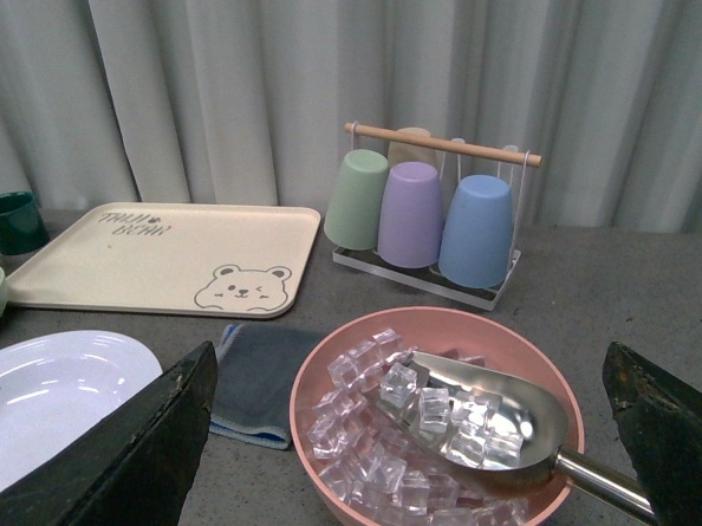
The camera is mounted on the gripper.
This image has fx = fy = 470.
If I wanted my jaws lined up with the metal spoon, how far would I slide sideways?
10.6 centimeters to the right
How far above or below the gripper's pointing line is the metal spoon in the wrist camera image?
18.5 centimeters down
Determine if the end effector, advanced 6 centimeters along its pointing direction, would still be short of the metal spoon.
yes
